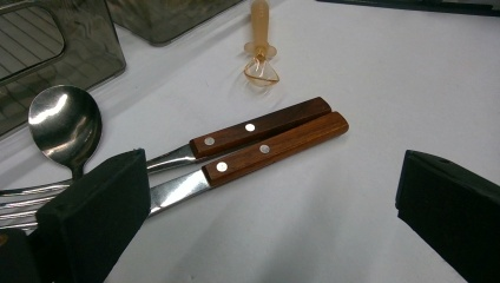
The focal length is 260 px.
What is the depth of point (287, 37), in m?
0.245
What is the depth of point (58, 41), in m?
0.144
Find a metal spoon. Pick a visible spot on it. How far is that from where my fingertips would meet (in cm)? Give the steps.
Where the fingertips would meet: at (271, 158), depth: about 11.4 cm
Metal spoon: at (65, 122), depth: about 14.4 cm
Ahead = object depth - fingertip depth = 14.4 - 11.4 = 3.0 cm
Right of the fingertips: about -11.5 cm
Down from the fingertips: about -1.8 cm
Distance = sqrt(ahead^2 + right^2 + down^2) = sqrt(3.0^2 + (-11.5)^2 + (-1.8)^2) = 12.0 cm
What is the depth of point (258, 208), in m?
0.139
